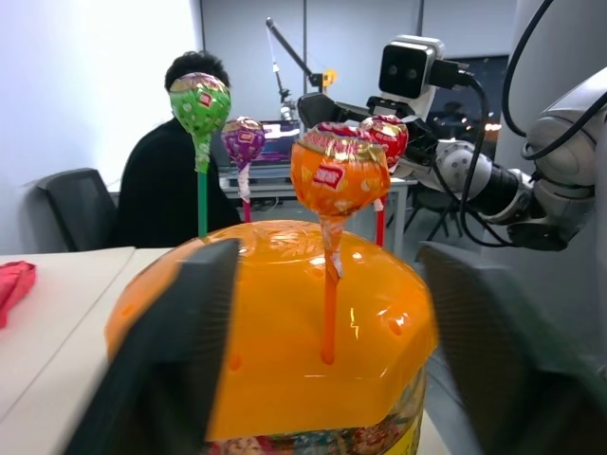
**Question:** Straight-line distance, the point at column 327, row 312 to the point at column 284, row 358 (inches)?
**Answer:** 0.9 in

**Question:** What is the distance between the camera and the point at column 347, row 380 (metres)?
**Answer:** 0.128 m

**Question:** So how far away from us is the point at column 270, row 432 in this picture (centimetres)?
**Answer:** 13.3 cm

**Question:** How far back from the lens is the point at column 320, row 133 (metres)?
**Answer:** 0.130 m

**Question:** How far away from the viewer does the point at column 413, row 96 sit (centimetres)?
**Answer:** 33.9 cm

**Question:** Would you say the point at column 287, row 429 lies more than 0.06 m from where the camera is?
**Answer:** yes

